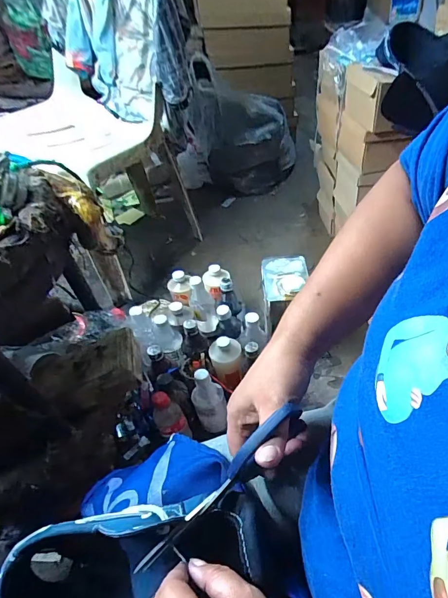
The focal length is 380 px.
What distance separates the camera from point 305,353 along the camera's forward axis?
1.006ft

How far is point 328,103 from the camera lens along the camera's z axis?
1172 millimetres

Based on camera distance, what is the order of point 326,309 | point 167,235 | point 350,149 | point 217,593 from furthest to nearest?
point 167,235 → point 350,149 → point 326,309 → point 217,593

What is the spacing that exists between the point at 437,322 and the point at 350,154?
1.045m

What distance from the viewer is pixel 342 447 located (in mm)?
227

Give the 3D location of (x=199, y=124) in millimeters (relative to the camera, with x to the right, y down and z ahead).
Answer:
(-49, -611, 1607)

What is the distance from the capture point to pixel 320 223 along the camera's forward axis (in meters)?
1.416

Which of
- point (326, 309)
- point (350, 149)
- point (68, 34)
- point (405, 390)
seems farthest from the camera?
point (68, 34)

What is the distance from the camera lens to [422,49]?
93.1cm

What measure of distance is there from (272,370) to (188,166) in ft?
4.728

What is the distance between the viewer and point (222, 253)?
1.374 m

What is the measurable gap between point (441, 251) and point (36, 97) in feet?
6.024

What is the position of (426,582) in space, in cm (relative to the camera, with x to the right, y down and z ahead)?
(8.9, 12.5, 13.0)

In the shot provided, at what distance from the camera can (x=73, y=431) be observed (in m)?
0.570

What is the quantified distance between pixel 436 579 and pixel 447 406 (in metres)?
0.075

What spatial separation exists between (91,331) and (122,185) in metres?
1.053

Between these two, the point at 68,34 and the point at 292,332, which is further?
the point at 68,34

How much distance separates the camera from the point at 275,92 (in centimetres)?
185.0

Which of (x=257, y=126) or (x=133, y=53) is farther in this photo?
(x=257, y=126)

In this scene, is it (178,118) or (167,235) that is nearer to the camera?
(178,118)

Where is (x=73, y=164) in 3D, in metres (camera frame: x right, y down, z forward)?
(-0.362, -0.319, 1.179)

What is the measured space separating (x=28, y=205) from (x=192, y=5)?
1.414 metres

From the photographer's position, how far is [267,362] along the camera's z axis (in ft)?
1.025
